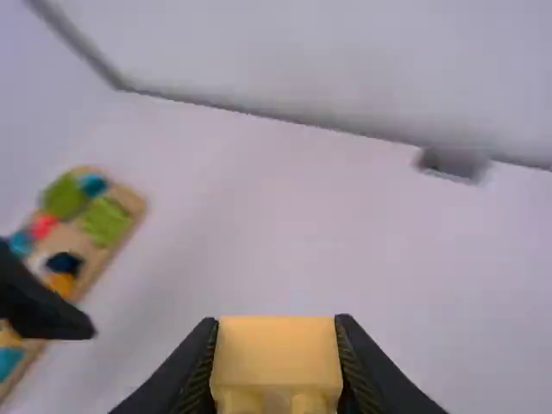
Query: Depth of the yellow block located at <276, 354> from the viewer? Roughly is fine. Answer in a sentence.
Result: The photo places the yellow block located at <276, 354> at a depth of 84 millimeters.
